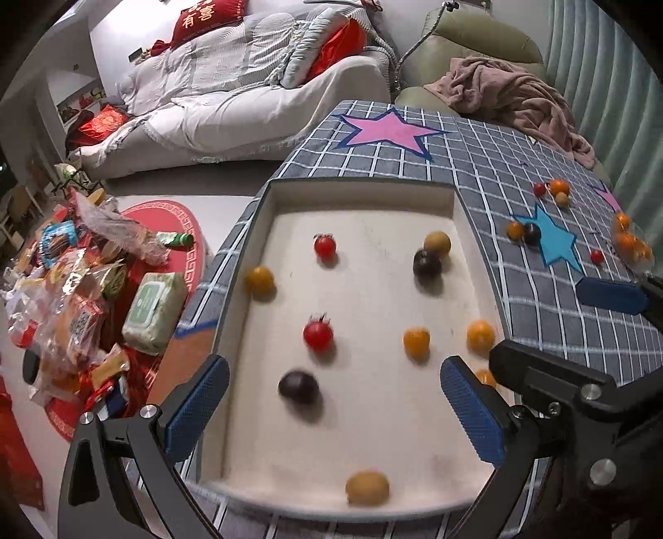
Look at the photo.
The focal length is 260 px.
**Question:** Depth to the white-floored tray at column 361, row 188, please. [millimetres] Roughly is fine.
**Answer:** 260 millimeters

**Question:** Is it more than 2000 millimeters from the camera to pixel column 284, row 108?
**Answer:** Nope

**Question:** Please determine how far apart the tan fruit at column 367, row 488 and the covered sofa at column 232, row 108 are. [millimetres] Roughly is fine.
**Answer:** 1282 millimeters

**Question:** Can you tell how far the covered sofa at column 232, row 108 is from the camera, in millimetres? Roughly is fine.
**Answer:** 882 millimeters

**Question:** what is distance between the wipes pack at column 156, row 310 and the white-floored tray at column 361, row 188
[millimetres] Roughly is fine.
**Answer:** 389 millimeters

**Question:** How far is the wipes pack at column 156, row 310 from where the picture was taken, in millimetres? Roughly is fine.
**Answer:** 369 millimeters

